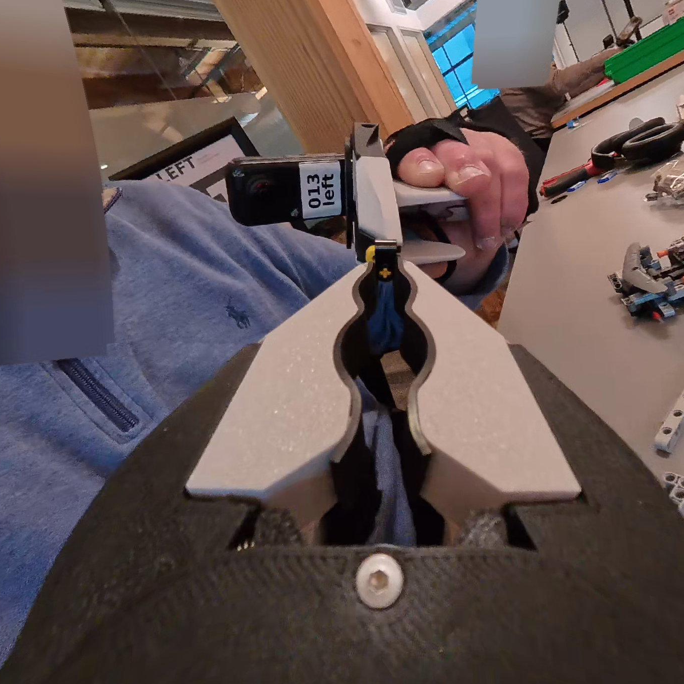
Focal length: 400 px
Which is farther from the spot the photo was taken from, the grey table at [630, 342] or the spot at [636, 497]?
The grey table at [630, 342] is more distant.
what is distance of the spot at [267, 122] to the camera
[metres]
It's 3.61 metres away.
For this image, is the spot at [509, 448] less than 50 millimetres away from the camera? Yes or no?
no
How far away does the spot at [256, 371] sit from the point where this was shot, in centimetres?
I'd say 9 centimetres.
